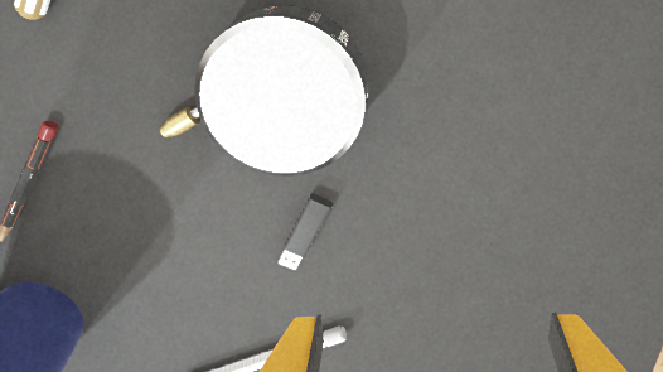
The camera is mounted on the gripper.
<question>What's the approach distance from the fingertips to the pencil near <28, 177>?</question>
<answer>About 16.8 cm, forward only.</answer>
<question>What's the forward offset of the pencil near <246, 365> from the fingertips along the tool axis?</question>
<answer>Approximately 16.4 cm.</answer>
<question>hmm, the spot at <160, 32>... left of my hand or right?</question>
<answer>Should be left.</answer>
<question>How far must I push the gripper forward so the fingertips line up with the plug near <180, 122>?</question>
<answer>Roughly 16.4 cm ahead of the tips.</answer>
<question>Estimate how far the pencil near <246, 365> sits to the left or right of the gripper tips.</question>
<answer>About 11.3 cm to the left, I think.</answer>
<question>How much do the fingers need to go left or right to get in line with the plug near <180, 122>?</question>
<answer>Roughly 12.9 cm to the left for the plug near <180, 122>.</answer>
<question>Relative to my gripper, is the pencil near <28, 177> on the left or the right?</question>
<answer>For the pencil near <28, 177>, it's left.</answer>
